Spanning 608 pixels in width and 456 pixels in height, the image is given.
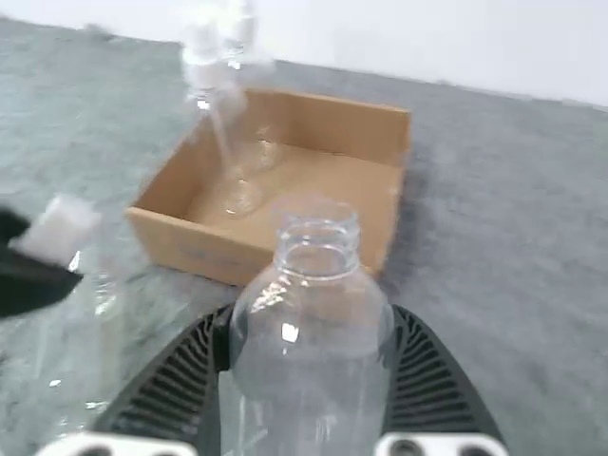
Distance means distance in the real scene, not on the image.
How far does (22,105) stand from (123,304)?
28.8cm

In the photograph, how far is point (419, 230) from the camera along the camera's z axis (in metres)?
0.31

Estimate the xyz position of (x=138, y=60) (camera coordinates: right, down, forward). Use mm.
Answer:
(-198, -191, 488)

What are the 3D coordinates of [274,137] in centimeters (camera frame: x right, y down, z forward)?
(-3.4, -8.0, 37.3)

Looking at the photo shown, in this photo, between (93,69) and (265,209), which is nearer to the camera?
(265,209)

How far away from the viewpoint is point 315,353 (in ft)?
0.38

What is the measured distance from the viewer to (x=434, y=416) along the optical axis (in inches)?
3.32

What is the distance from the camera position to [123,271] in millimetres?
296

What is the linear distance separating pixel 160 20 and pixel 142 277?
34.7cm

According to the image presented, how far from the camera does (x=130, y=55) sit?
49.7 cm

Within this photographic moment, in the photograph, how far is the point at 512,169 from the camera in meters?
0.35

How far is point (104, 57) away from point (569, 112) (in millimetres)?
495

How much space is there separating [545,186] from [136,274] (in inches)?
12.39

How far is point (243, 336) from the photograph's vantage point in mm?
117

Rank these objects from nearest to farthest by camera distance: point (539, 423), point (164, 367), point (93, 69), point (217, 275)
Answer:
point (164, 367), point (539, 423), point (217, 275), point (93, 69)

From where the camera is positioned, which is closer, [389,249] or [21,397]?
[21,397]

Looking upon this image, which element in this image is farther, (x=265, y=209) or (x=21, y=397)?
(x=265, y=209)

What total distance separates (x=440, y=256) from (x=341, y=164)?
11.7 cm

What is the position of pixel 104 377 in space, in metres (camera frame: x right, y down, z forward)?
(-0.120, 0.086, 0.248)

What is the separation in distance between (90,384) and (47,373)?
0.03m

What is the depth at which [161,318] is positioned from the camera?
10.71 inches

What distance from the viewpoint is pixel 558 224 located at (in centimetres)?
31.5

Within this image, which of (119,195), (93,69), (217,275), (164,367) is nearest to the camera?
(164,367)
